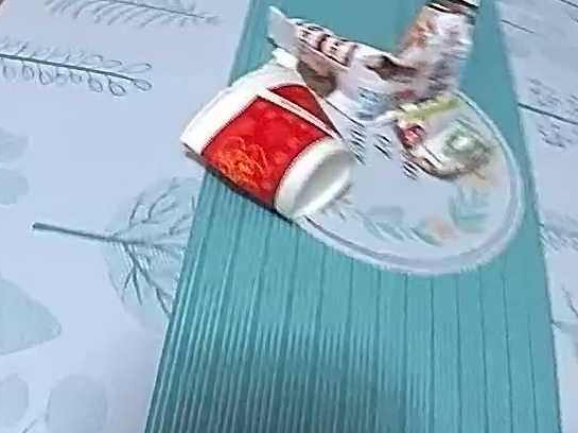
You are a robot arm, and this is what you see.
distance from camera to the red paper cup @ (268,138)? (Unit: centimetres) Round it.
35
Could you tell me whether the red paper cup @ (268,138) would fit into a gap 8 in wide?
yes
